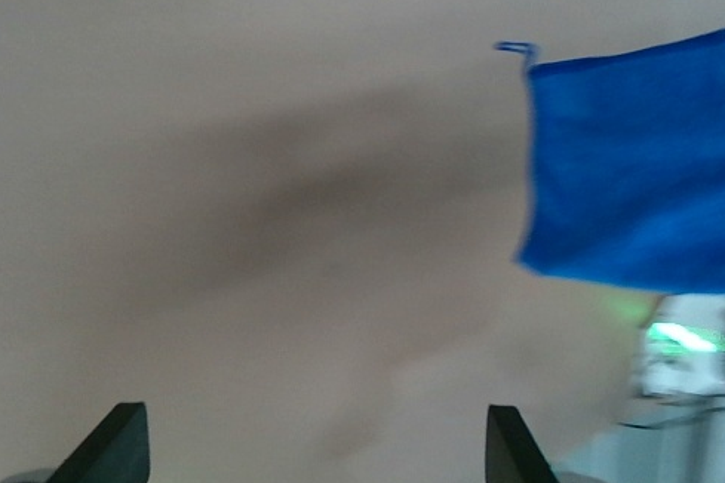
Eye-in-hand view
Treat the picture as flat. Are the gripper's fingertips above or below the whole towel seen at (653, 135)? Below
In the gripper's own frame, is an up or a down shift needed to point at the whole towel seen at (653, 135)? Up
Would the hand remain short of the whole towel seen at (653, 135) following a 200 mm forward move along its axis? Yes
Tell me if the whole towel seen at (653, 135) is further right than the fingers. Yes
